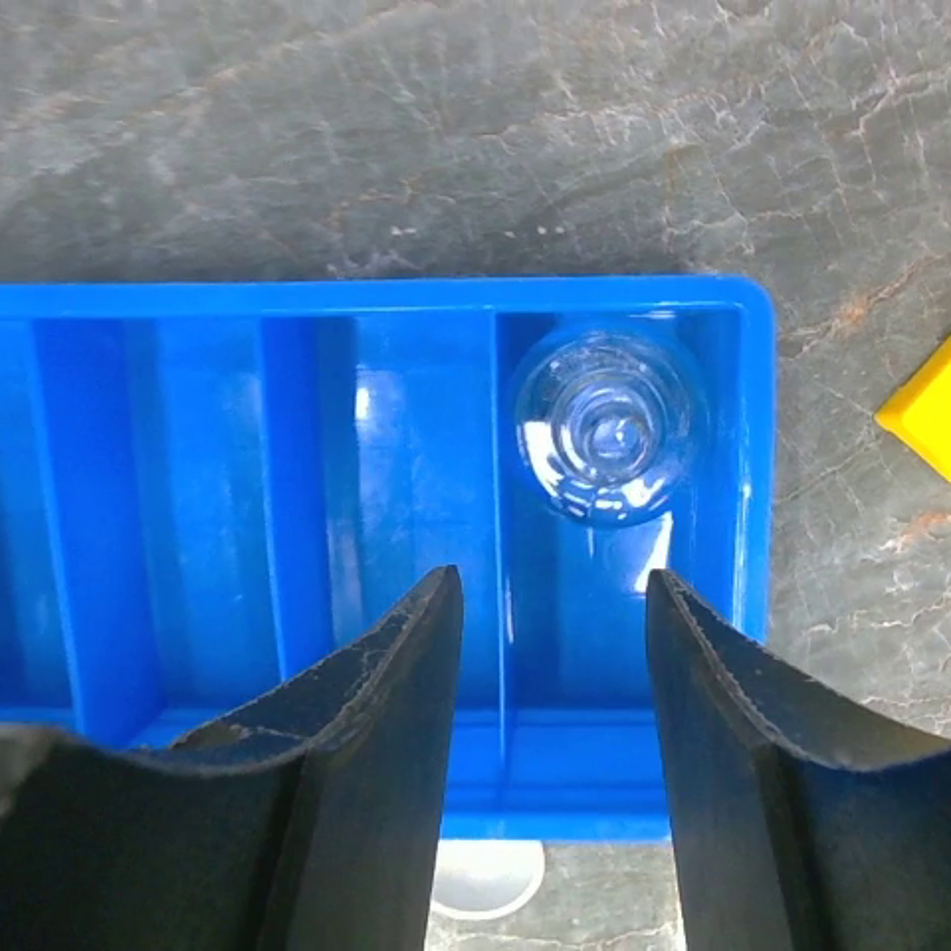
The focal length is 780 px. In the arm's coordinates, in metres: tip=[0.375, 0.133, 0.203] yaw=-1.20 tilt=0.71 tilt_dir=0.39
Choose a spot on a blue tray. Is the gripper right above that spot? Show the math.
Blue tray: pixel (195, 480)
Where the gripper would land: (562, 477)
Error right in the picture ≈ -0.162 m
Error up in the picture ≈ -0.009 m
Picture right, in the arm's axes = (cos(yaw), sin(yaw)) = (cos(-1.20), sin(-1.20)) = (0.362, -0.932)
Picture up, in the arm's axes = (-sin(yaw), cos(yaw)) = (0.932, 0.362)
Move = error right · picture right + error up · picture up = -0.162 · (0.362, -0.932) + (-0.009) · (0.932, 0.362) = (-0.067, 0.148) m
Target = tip + move = (0.375, 0.133) + (-0.067, 0.148) = (0.308, 0.281) m
Distance to move = √((-0.067)² + 0.148²) = 0.162 m
Lined up (within 0.02 m)? 0.162 ≥ 0.02, so no
